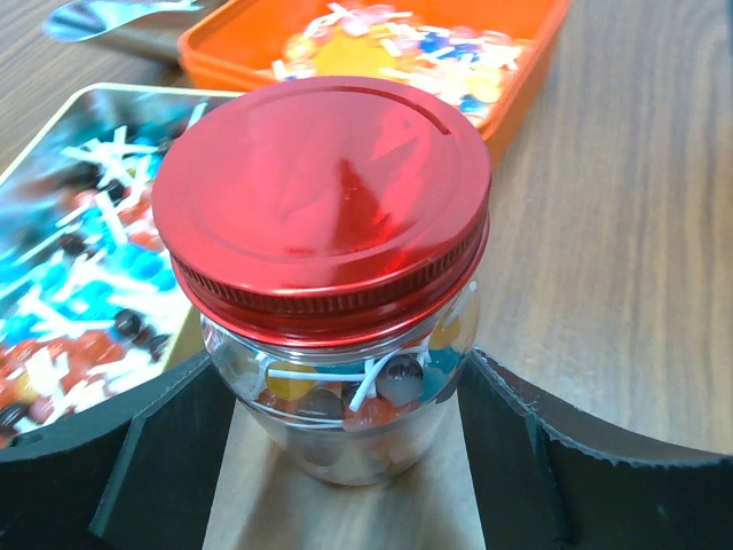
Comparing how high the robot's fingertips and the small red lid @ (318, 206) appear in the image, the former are lower.
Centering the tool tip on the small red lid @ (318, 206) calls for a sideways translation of 0.001m to the left.
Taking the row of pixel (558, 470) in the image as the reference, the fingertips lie above it.
